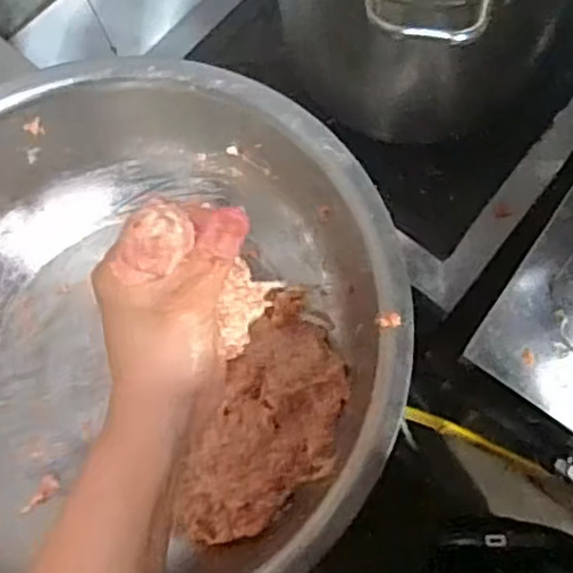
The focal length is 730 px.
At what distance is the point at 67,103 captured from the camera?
0.541m

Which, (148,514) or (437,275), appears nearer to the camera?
(148,514)

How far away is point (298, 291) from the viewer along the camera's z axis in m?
0.561

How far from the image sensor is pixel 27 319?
0.598 meters

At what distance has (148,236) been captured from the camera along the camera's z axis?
13.08 inches

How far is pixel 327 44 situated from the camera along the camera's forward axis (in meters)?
0.865

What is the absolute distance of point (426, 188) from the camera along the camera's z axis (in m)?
0.945

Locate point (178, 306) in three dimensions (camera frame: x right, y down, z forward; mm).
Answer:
(-49, 8, 347)

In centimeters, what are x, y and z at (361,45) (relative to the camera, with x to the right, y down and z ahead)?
(9.1, -29.2, 85.7)

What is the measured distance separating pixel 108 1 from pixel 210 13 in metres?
0.173

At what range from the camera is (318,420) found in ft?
1.689

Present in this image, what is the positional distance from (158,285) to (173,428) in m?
0.065

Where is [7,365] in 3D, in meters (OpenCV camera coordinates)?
(-0.207, 0.057, 0.583)

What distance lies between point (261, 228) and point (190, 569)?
0.793ft

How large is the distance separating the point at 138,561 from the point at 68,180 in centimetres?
34.7

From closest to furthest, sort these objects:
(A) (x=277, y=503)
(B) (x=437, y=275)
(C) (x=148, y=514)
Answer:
(C) (x=148, y=514), (A) (x=277, y=503), (B) (x=437, y=275)

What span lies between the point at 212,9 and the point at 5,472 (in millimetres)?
747

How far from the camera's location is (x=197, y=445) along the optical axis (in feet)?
1.695

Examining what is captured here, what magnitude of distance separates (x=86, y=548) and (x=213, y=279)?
0.124 metres

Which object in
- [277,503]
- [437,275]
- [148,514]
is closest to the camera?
[148,514]

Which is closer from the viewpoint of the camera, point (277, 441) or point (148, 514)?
point (148, 514)

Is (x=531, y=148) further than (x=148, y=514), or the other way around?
(x=531, y=148)

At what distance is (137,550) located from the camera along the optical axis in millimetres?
336
